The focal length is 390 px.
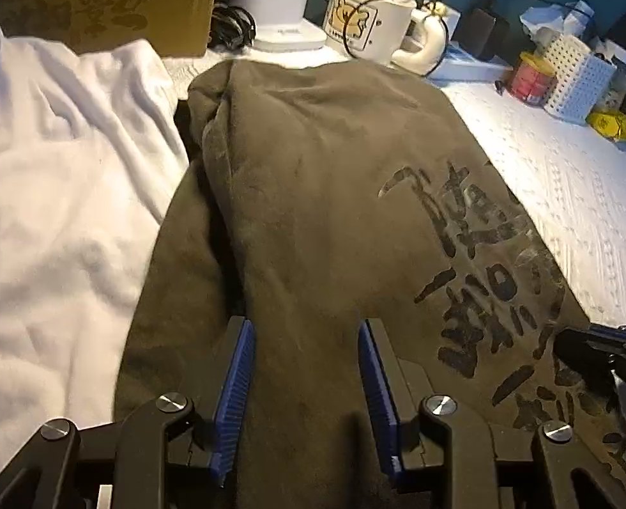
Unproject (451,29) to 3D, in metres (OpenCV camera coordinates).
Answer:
(0.161, -0.256, 0.378)

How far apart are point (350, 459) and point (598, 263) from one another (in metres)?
0.281

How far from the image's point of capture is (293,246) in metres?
0.168

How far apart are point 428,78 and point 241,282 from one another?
35.7 cm

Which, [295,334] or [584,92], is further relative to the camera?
[584,92]

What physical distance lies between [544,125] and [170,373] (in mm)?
494

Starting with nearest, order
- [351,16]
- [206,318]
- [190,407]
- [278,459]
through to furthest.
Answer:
1. [190,407]
2. [278,459]
3. [206,318]
4. [351,16]

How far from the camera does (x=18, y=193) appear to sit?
0.467 ft

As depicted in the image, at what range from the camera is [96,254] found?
5.72 inches

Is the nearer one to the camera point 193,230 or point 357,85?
point 193,230

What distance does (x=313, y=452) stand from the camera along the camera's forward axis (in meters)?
0.120

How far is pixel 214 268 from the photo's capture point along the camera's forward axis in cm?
15.9

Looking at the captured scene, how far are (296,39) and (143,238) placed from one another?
0.290 m

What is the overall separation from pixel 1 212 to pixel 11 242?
17 millimetres

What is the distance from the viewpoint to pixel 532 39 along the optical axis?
0.421m

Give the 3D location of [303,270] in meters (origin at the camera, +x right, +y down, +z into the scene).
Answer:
(-0.004, 0.007, 0.163)

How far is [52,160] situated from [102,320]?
0.098 meters

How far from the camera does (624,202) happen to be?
354 mm

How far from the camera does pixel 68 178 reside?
0.165 m

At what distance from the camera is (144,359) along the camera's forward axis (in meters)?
0.125

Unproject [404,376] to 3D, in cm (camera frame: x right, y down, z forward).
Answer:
(2.3, 3.1, 9.3)

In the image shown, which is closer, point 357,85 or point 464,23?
point 357,85

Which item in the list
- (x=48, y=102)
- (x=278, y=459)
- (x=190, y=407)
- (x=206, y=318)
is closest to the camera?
(x=190, y=407)
